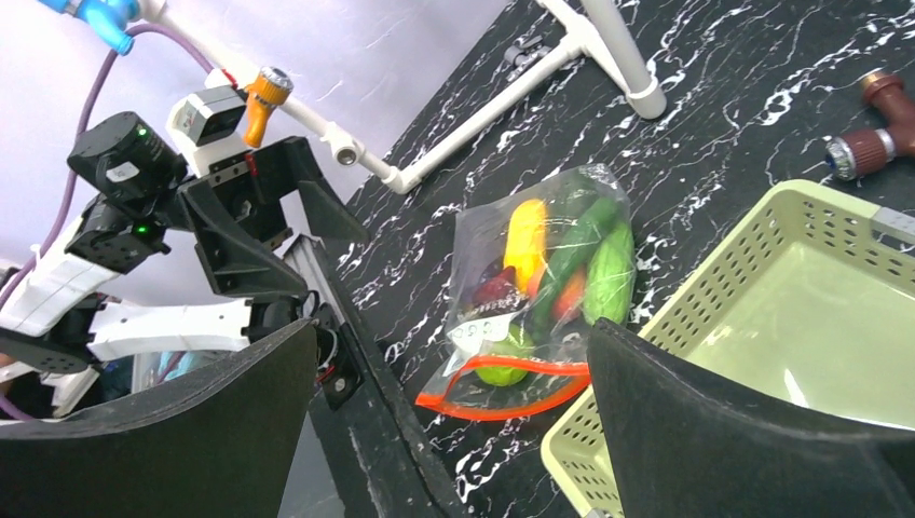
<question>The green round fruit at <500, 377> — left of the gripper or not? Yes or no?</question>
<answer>No.</answer>
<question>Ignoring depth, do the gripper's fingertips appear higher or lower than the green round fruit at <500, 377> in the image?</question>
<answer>The gripper's fingertips are higher in the image.</answer>
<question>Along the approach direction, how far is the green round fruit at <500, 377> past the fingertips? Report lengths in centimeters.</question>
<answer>It's 13.7cm.</answer>
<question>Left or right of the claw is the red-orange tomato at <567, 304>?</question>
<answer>Pretty sure it's right.</answer>
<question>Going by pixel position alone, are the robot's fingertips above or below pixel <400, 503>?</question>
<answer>The robot's fingertips appear above pixel <400, 503> in the image.</answer>
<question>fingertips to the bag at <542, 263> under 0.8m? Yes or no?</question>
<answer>Yes.</answer>
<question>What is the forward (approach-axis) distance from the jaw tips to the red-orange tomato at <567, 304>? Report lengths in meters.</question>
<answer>0.173m more.</answer>
